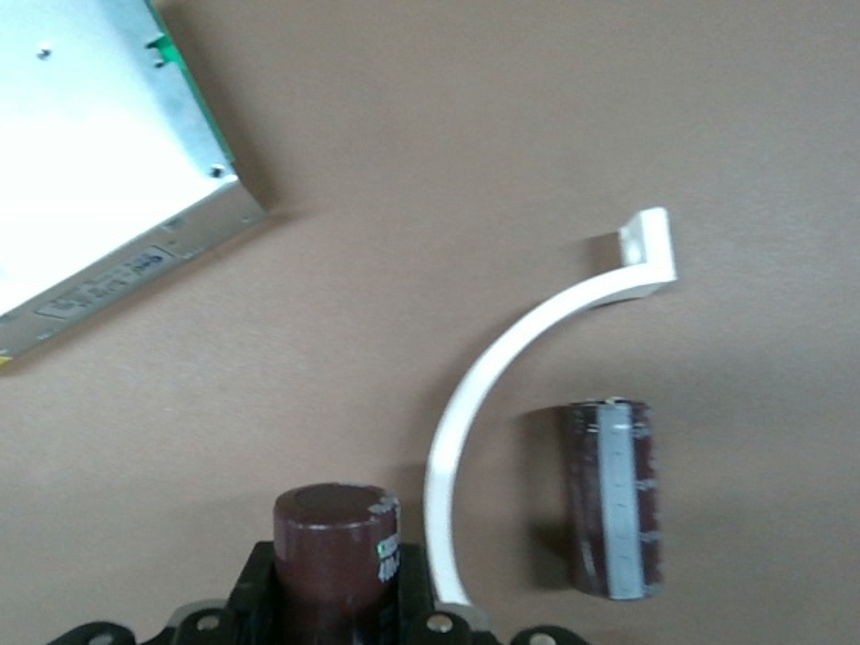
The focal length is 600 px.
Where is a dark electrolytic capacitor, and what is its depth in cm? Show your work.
Pixel: (617, 566)
Edges: (609, 399), (618, 599)
Size in the image = sqrt((618 - 609)^2 + (599 - 399)^2) = 200 px
True size: about 6.2 cm
Distance = focal length * true size / size in the image = 600 * 6.2 / 200 = 18.6 cm
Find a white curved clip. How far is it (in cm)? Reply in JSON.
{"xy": [648, 268], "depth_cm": 18.9}
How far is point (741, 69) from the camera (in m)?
0.213
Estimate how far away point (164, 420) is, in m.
0.223
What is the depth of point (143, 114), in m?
0.186
